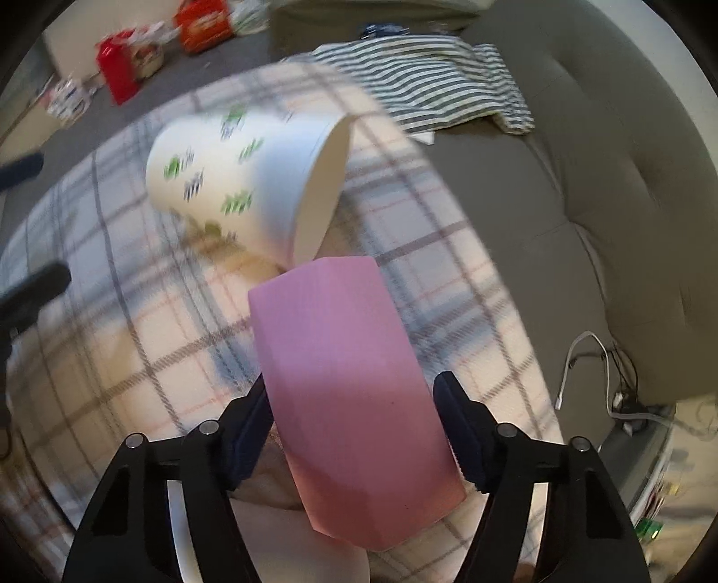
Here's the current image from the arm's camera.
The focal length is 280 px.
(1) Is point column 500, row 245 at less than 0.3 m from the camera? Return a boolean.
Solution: False
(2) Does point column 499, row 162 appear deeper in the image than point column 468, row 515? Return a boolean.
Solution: True
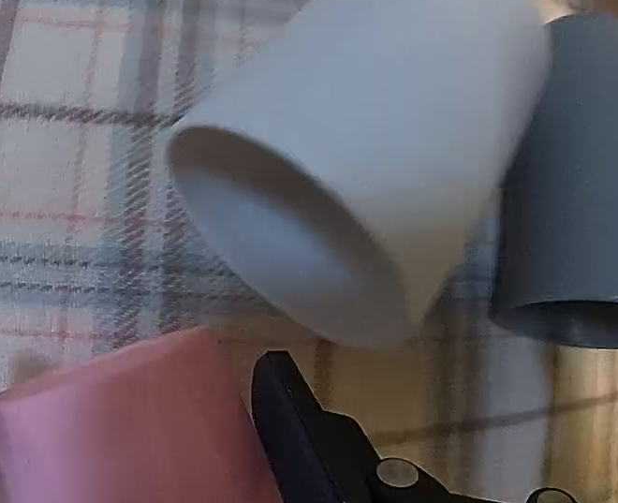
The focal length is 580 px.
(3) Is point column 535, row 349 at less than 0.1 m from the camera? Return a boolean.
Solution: False
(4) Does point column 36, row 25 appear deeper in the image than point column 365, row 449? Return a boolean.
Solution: True
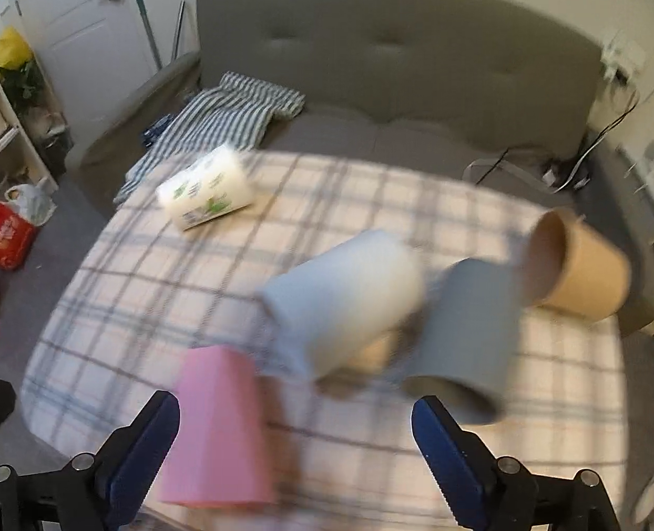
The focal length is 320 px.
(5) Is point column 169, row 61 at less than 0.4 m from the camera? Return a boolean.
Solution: False
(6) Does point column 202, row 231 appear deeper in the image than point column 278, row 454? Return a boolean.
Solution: True
